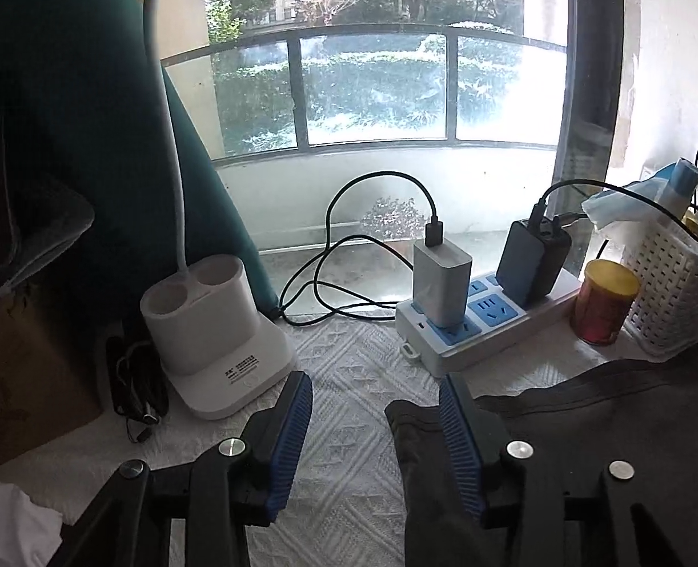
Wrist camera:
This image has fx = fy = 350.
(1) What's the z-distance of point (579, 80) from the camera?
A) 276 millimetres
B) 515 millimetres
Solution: A)
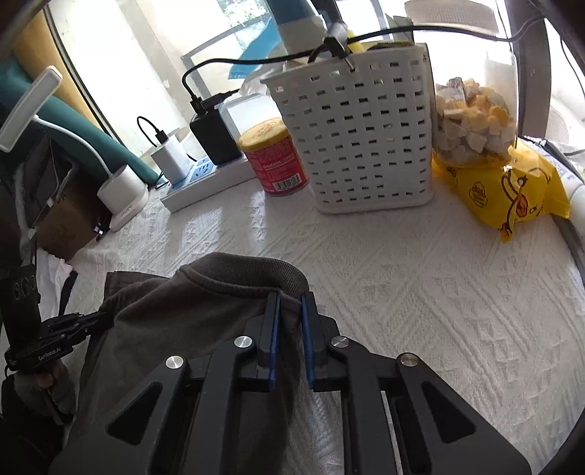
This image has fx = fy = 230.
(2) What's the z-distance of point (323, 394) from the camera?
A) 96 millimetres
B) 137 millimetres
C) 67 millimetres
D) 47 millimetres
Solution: A)
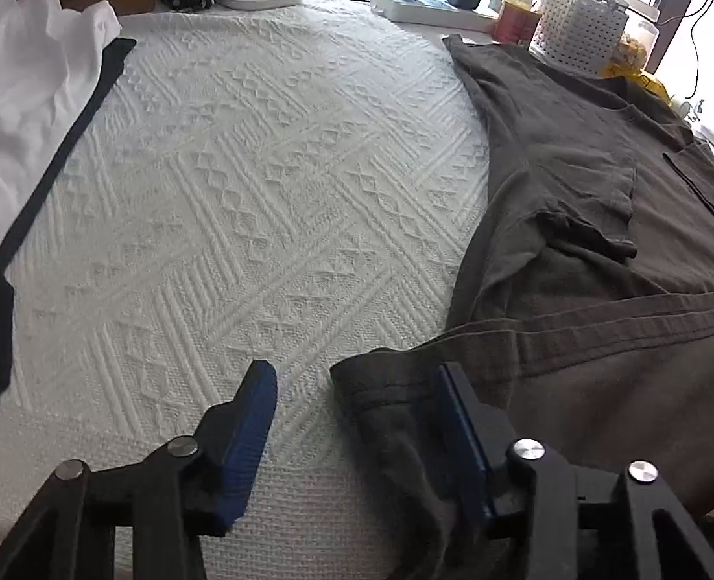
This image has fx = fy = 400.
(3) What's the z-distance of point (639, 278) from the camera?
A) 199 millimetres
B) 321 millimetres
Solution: A)
